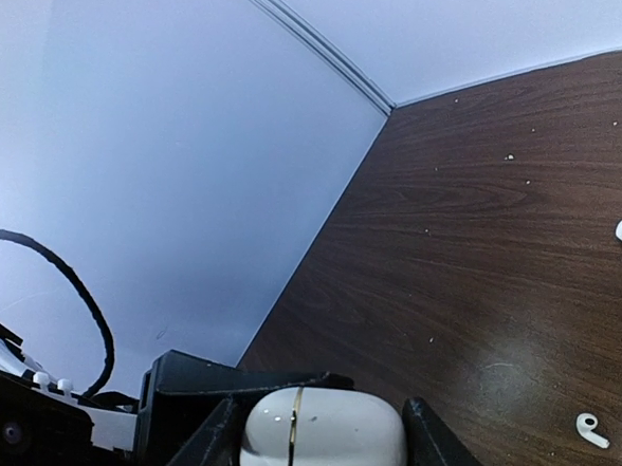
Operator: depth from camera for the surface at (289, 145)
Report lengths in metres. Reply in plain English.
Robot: Looks like 0.707 m.
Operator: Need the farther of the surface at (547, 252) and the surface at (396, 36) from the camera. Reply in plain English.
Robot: The more distant is the surface at (396, 36).
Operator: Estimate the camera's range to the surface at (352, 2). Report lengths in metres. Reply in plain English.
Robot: About 0.551 m from the camera.
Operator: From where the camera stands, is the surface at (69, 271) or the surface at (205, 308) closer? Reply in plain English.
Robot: The surface at (69, 271), I think.
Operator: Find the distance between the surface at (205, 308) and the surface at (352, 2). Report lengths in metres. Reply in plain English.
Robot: The distance is about 0.631 m.
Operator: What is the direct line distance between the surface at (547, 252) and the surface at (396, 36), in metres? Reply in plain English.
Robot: It comes to 0.479 m.
